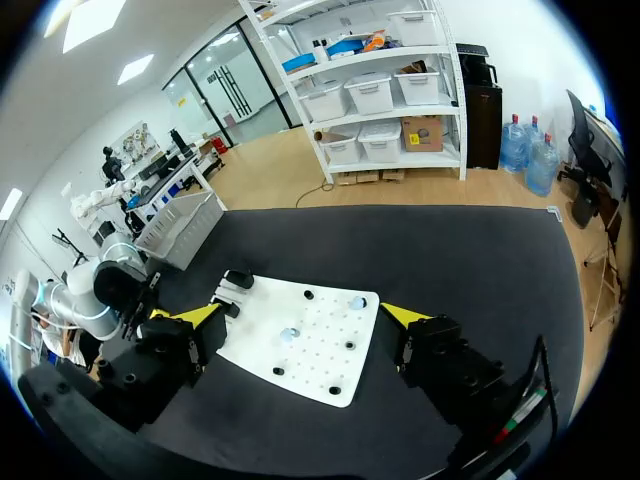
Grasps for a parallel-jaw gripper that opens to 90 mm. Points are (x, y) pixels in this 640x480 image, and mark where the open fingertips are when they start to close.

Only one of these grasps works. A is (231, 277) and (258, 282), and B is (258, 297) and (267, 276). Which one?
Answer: A

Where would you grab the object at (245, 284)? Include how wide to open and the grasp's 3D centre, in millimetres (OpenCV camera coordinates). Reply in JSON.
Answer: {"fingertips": [[226, 284], [261, 278]], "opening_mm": 79, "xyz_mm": [-116, 87, 364]}

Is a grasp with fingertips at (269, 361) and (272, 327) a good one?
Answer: No

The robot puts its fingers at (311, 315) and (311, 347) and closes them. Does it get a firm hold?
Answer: No

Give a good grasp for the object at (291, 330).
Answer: [[288, 344], [289, 321]]

